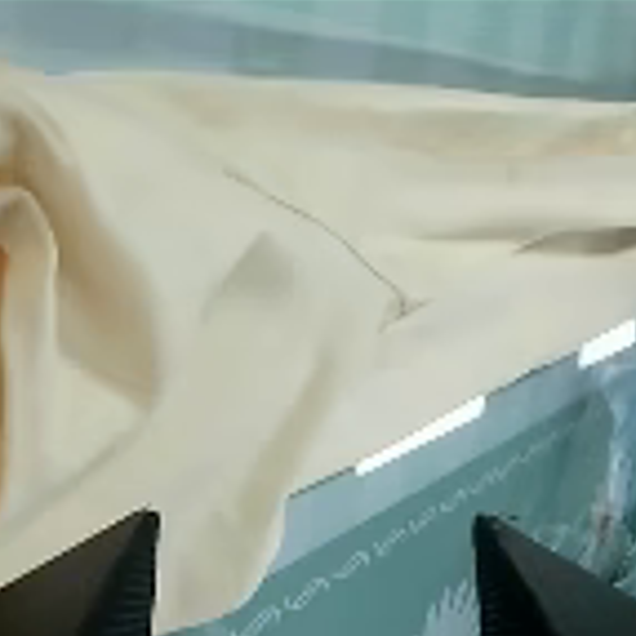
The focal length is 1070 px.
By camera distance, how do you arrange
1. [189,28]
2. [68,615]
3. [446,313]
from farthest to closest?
[446,313], [189,28], [68,615]

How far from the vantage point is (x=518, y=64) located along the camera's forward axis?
467 millimetres

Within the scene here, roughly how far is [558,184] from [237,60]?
8.45 inches

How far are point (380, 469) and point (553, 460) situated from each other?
0.243 meters

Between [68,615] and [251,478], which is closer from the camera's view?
[68,615]

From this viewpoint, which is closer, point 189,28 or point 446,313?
point 189,28

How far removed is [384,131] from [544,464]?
331 mm

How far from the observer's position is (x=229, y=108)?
0.987 feet

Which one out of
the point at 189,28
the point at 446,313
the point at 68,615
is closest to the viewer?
the point at 68,615

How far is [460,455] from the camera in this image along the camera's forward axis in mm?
522

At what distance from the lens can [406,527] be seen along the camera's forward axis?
488 mm

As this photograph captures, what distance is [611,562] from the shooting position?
0.859 meters

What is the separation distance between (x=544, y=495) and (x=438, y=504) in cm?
16.6

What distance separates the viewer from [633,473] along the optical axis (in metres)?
0.840

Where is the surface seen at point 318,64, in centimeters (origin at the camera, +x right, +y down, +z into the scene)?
(0.0, -7.9, 34.0)

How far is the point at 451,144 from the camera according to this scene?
0.413 metres

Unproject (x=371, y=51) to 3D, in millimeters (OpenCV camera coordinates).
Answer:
(18, -90, 365)

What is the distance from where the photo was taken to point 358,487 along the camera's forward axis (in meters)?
0.434

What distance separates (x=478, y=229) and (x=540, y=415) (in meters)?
0.212

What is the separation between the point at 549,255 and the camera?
509mm

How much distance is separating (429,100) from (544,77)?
0.127 m

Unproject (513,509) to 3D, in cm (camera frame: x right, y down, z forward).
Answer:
(11.3, 11.0, 61.1)

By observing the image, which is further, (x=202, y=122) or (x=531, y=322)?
(x=531, y=322)
